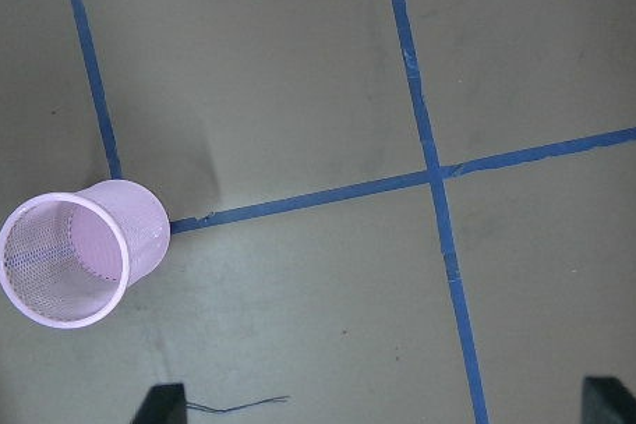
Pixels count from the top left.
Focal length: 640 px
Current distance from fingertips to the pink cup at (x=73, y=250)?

41.4 cm.

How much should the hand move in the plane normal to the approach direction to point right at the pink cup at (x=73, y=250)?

Left by 21.8 cm, down by 4.5 cm.

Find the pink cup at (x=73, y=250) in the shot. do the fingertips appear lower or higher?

Lower.

